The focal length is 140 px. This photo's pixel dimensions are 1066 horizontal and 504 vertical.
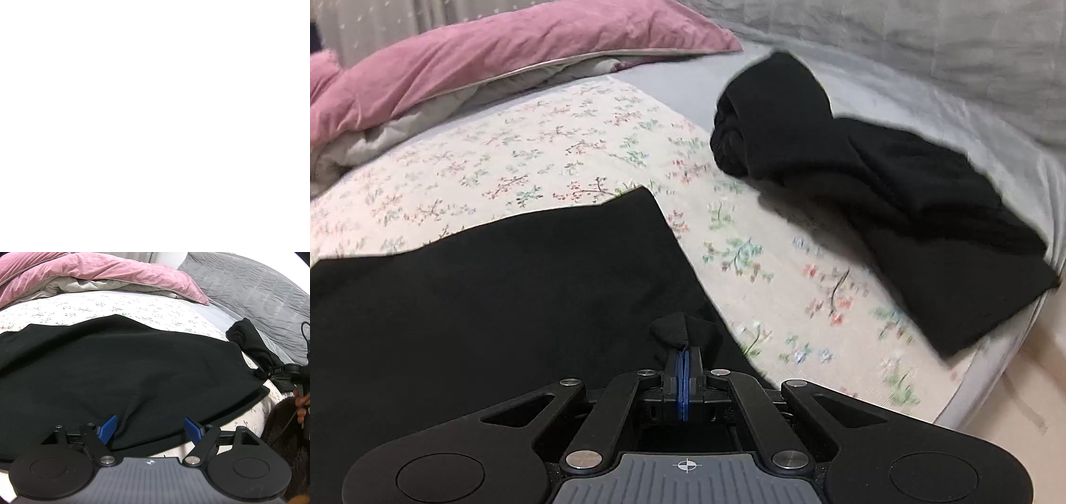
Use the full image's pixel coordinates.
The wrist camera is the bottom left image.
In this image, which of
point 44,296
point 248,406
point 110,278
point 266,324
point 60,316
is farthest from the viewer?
point 266,324

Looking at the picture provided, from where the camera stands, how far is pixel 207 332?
0.49 m

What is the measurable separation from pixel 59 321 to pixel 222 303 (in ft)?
4.18

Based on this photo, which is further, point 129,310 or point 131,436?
point 129,310

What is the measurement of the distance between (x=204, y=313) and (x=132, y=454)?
795 mm

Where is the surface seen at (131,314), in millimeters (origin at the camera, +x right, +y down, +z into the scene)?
(-66, -233, 432)

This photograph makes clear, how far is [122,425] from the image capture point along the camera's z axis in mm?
155

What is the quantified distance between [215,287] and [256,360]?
108.8 cm

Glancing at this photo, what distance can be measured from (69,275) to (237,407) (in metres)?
0.78

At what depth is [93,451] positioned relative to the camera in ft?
0.21

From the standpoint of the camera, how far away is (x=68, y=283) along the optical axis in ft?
1.49

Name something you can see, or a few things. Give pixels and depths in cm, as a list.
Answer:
- pink duvet (97, 273): 49.7 cm
- grey pillow (252, 286): 73.4 cm

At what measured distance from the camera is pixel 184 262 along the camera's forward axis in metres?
1.25

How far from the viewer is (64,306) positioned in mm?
384

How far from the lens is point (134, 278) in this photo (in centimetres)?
58.4

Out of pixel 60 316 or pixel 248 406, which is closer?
pixel 248 406

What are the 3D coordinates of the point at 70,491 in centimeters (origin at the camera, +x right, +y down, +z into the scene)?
(-3.0, 3.9, 3.6)

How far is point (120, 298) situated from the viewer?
1.779 ft
